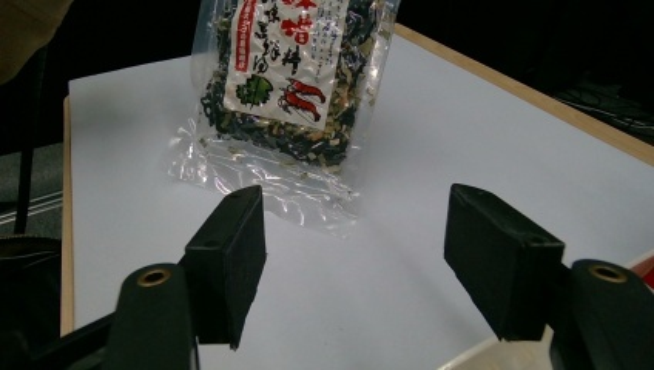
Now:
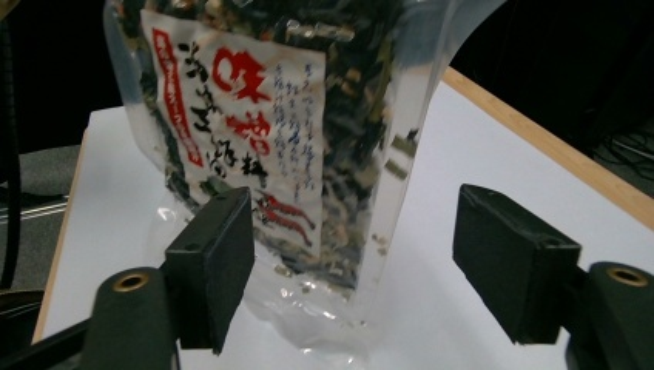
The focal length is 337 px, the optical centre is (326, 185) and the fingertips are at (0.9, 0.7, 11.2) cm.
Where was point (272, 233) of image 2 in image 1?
[289, 119]
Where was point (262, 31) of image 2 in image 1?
out of view
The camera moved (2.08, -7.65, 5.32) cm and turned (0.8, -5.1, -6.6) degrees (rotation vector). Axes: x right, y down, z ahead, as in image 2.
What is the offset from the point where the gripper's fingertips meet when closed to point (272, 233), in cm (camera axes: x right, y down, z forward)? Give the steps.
Same point in image 1: (289, 119)
Lens distortion: small
With the camera's turn undone = (289, 119) rotated by (-0.8, 5.1, 6.6) degrees = (327, 122)
Shift in y = 122 - 233 = -111 px
Pixels from centre = 122 - 185 = -63 px
Depth = (focal length * move down - pixels from centre * move ahead) / shift = (337 * (-7.65) - (-63) * 5.32) / (-111) = (-2578.05 - (-335.16)) / (-111) = -2242.89 / (-111) = 20.2 cm
Right of the camera = (x - centre x) * depth / focal length = (272 - 326) * 20.2 / 337 = -3.2 cm
Down from the camera = (y - centre y) * depth / focal length = (233 - 185) * 20.2 / 337 = 2.9 cm
Offset = (right, down, depth) - fingertips = (-3.2, 2.9, 20.2) - (0.9, 0.7, 11.2) = (-4.1, 2.2, 9.0) cm
Between the fingers? no
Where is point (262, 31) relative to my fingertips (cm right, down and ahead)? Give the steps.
Same point in image 1: out of view, so can't triangulate
Depth by eye ≈ 12.7 cm
Right of the camera = (x - centre x) * depth / focal length = (262 - 326) * 12.7 / 337 = -2.4 cm
Down from the camera = (y - centre y) * depth / focal length = (31 - 185) * 12.7 / 337 = -5.8 cm
Offset = (right, down, depth) - fingertips = (-2.4, -5.8, 12.7) - (0.9, 0.7, 11.2) = (-3.3, -6.5, 1.5) cm
Between the fingers? no
